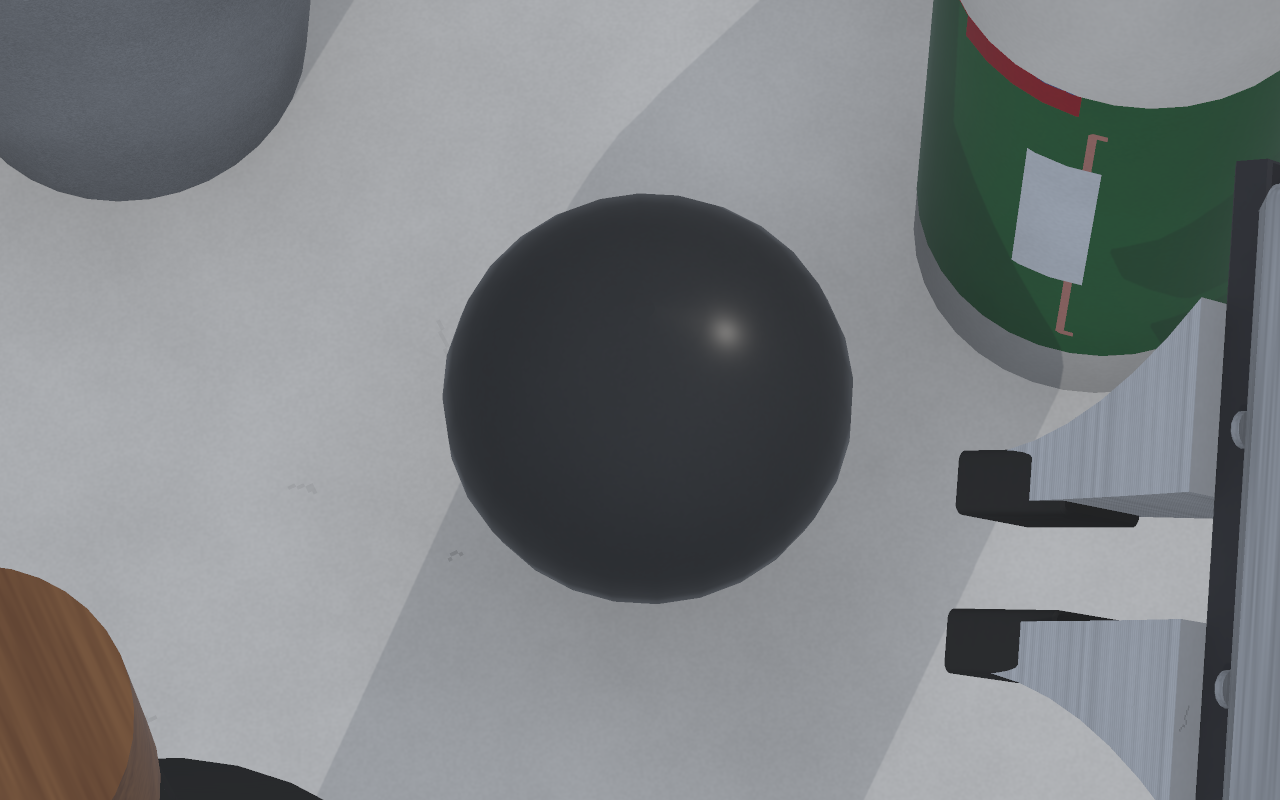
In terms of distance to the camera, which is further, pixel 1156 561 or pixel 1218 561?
pixel 1156 561

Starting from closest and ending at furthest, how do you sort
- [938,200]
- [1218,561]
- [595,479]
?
[1218,561] → [595,479] → [938,200]

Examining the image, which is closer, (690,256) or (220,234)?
(690,256)

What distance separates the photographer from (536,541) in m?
0.626

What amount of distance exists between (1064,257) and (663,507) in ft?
0.257

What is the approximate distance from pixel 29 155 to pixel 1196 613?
215 millimetres

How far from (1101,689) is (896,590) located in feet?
0.452

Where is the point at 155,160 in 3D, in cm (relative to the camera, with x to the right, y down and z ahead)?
(-8.3, -4.1, 68.1)

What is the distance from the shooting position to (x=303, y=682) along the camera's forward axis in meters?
0.659

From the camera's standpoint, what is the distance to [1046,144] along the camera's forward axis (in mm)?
605

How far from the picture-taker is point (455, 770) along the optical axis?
0.652 m

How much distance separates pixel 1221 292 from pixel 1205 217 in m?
0.035

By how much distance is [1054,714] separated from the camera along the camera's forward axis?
654 millimetres

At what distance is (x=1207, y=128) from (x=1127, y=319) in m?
0.064

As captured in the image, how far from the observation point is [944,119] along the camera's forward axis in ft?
2.069

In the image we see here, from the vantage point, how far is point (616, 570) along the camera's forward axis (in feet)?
2.048

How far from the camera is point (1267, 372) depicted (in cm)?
51.1

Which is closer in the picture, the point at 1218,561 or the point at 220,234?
the point at 1218,561

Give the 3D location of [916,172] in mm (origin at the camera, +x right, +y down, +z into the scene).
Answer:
(49, -40, 697)

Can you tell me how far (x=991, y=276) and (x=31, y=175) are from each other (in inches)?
6.77

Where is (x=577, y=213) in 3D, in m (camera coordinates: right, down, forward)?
(-0.010, -0.030, 0.633)

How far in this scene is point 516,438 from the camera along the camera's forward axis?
2.026ft

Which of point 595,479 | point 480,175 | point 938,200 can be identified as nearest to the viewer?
point 595,479
